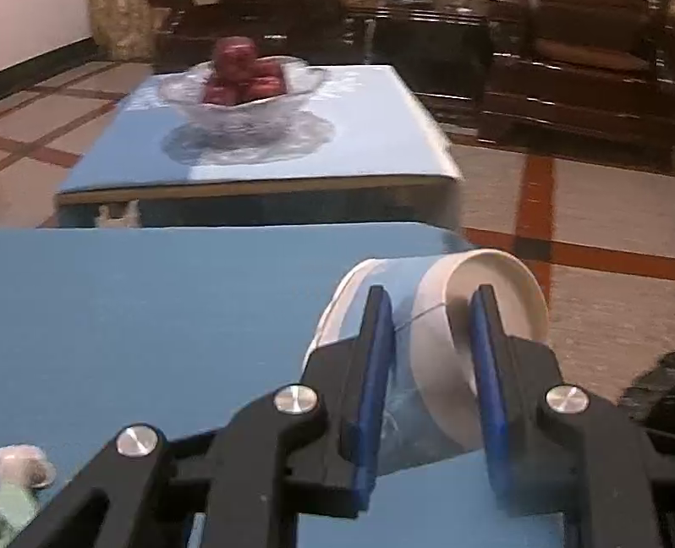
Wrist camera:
Which is at a greater distance from the camera, the point at (x=307, y=279) or the point at (x=641, y=440)?
the point at (x=307, y=279)
How far does the point at (x=97, y=35) lie from the point of view of this shot? (Unit: cm)
~340.6 centimetres
Please compare the point at (x=254, y=230) and the point at (x=118, y=147) and say which is nearer to the camera.
the point at (x=254, y=230)
